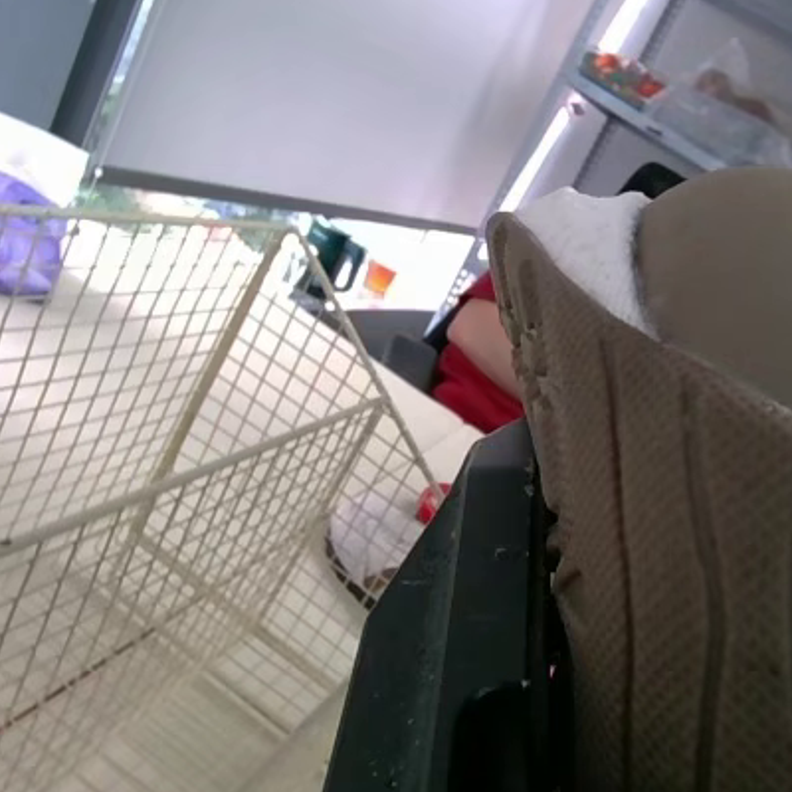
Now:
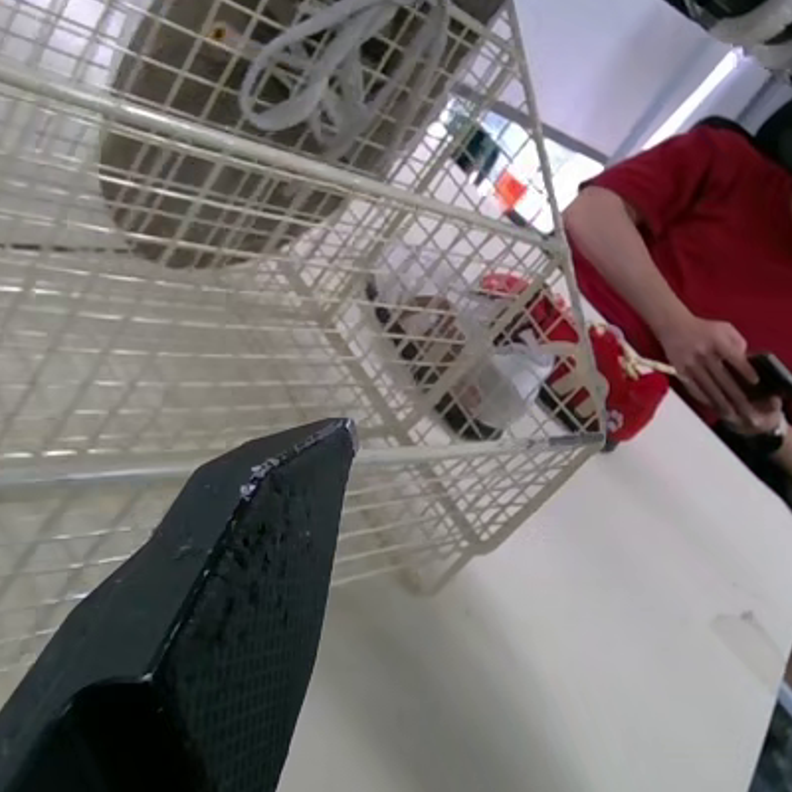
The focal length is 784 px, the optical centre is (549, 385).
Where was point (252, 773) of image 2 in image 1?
on the gripper
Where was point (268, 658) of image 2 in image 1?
on the gripper
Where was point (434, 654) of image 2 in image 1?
out of view
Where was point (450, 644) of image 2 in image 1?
out of view
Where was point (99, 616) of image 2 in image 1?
on the gripper
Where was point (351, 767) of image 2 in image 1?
out of view
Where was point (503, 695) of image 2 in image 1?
out of view
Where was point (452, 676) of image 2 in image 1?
out of view
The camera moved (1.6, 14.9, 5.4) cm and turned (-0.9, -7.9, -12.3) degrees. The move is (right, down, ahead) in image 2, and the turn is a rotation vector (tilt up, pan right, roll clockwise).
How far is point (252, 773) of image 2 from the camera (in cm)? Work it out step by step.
Same point in image 1: it moves with the camera, so can't triangulate
Estimated depth ~ 7.0 cm
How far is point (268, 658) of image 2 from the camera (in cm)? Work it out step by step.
Same point in image 1: it moves with the camera, so can't triangulate
Estimated depth ~ 7.2 cm
